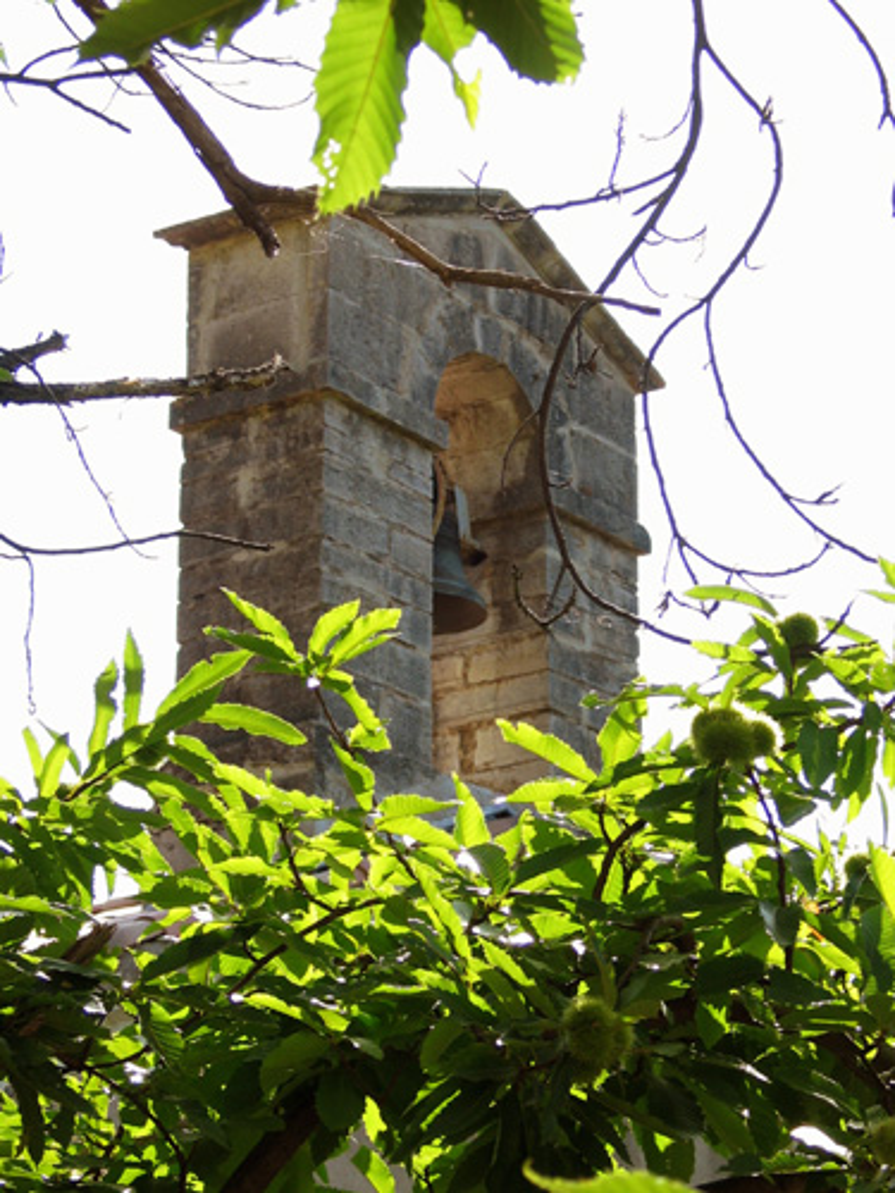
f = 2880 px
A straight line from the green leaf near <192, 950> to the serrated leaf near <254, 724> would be 33 cm long.
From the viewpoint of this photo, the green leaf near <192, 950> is 381 cm away.
